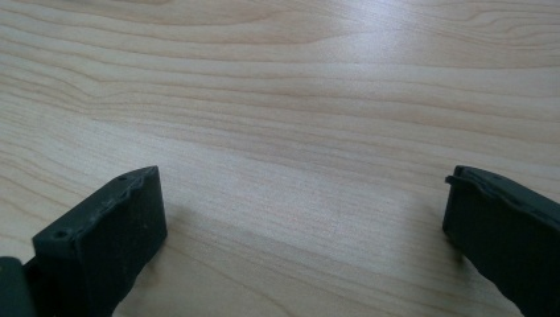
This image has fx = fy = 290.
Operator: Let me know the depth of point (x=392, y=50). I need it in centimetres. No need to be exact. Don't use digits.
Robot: fifteen centimetres
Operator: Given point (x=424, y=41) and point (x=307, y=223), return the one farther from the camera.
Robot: point (x=424, y=41)
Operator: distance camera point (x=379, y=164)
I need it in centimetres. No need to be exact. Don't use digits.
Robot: thirteen centimetres
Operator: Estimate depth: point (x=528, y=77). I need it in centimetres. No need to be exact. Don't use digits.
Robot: fourteen centimetres
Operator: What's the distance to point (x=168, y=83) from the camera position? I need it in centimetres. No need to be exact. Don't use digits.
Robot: fifteen centimetres
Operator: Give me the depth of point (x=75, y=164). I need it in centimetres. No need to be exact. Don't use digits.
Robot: thirteen centimetres
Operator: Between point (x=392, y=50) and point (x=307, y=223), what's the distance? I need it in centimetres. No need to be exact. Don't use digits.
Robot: eleven centimetres
